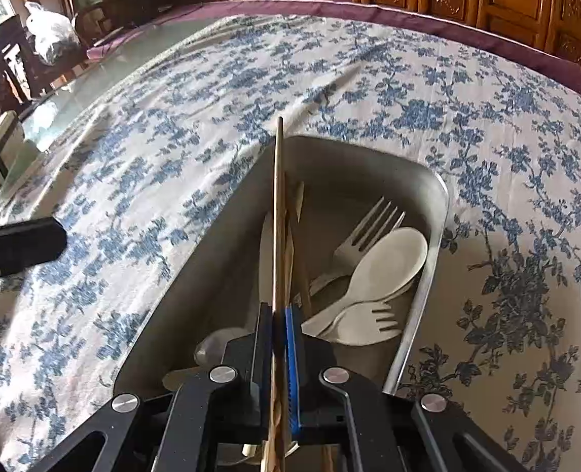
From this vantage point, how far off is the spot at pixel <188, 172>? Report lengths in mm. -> It's roughly 283 millimeters from the lens.
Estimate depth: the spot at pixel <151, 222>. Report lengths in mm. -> Estimated at 252 millimeters.
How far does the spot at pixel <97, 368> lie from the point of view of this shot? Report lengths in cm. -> It's 18.2 centimeters away.
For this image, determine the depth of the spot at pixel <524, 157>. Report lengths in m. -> Somewhere near 0.249 meters.
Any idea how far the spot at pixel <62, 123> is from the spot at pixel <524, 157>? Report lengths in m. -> Around 0.676 meters, point to point.
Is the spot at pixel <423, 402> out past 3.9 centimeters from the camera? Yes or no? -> yes
